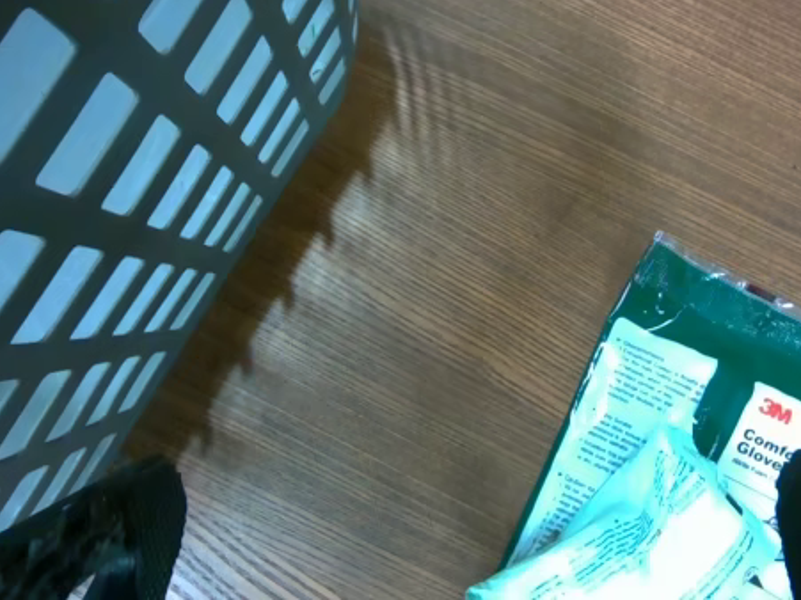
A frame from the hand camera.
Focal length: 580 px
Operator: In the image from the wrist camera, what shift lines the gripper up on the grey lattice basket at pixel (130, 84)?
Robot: left: 7.4 cm, up: 5.7 cm
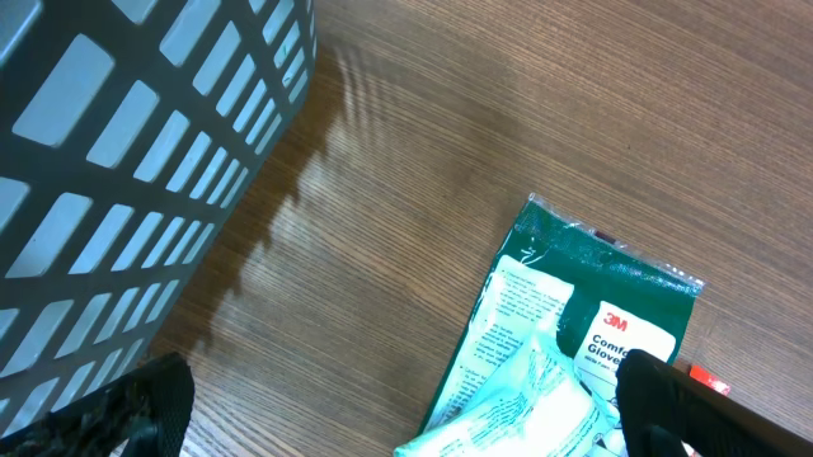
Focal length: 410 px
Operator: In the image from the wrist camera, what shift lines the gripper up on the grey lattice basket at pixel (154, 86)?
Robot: left: 7.4 cm, up: 5.7 cm
